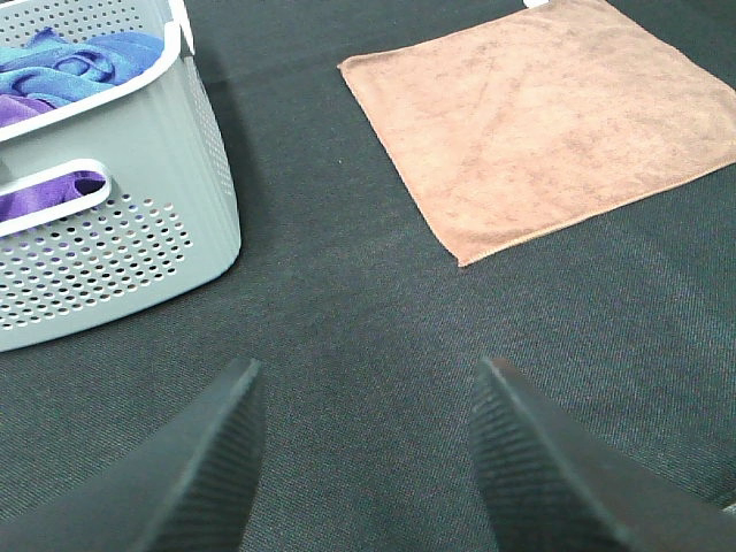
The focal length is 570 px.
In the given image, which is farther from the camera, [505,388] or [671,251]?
[671,251]

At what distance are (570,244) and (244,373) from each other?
38.8 centimetres

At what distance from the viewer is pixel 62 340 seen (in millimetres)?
438

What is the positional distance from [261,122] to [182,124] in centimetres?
24.0

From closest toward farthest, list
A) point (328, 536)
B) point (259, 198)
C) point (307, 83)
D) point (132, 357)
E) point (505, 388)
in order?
point (505, 388), point (328, 536), point (132, 357), point (259, 198), point (307, 83)

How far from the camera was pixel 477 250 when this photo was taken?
456 mm

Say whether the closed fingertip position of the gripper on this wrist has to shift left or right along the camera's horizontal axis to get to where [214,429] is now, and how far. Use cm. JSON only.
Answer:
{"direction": "left", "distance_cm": 2.4}

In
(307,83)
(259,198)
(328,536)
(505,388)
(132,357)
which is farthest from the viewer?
(307,83)

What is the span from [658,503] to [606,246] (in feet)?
1.336

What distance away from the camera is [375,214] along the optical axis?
0.491 metres

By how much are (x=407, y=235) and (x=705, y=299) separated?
0.222 metres

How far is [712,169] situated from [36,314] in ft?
1.782

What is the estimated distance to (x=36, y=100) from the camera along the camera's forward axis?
1.555 feet

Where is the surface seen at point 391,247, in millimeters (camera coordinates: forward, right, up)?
(466, 21, 3)

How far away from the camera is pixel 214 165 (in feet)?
1.364

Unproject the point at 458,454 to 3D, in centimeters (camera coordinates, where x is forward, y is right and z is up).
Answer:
(35.4, 5.7, -12.6)

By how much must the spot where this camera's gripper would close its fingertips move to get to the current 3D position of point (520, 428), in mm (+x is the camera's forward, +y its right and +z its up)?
(-24, 26, 2)

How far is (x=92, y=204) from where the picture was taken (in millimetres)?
350

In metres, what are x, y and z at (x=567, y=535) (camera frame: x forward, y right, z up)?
(0.078, 0.027, -0.039)

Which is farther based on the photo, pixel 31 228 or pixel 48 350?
pixel 48 350

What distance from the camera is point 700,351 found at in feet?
1.249

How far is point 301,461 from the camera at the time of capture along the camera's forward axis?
0.361 metres

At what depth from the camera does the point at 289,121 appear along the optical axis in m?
0.589

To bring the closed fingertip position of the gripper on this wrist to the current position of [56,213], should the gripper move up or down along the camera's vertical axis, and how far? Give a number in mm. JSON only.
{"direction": "up", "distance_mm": 54}

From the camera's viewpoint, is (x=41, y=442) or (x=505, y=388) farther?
(x=41, y=442)

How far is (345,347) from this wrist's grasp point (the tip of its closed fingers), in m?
0.292

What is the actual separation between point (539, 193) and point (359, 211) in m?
0.156
